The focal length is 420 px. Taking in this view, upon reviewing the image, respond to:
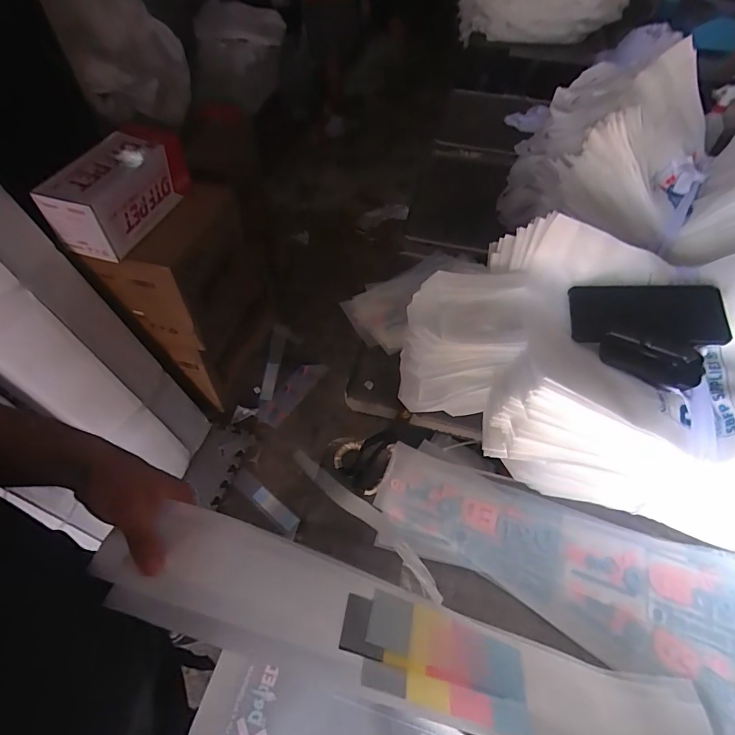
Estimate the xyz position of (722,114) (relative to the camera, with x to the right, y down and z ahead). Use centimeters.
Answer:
(95.5, -68.1, 112.8)

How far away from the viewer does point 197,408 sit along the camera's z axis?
1.497m

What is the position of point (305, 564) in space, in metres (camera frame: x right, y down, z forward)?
(-0.058, 0.184, 0.392)

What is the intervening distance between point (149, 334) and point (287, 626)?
110.0 centimetres

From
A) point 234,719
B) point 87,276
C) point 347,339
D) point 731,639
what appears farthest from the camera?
point 347,339

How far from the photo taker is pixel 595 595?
1.691ft

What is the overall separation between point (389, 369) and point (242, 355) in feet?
3.707

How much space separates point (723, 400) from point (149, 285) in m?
1.158

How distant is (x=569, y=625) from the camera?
1.629 feet

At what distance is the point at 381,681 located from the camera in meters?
0.360

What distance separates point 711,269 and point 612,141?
0.284 metres

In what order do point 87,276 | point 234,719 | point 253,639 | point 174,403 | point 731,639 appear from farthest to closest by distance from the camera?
1. point 174,403
2. point 87,276
3. point 731,639
4. point 234,719
5. point 253,639

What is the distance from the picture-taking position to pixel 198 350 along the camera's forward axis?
1.292 metres

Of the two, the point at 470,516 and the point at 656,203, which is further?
the point at 656,203

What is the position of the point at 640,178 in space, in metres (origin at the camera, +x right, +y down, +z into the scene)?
(0.460, -0.319, 0.708)

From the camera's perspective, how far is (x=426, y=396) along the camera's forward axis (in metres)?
0.536

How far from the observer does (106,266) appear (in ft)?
3.412

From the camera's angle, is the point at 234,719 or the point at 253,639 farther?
the point at 234,719

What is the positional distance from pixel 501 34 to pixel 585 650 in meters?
2.397

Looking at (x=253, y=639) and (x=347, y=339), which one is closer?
(x=253, y=639)

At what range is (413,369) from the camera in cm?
55.8

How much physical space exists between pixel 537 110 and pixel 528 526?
4.520ft

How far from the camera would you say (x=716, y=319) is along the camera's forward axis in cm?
50.4
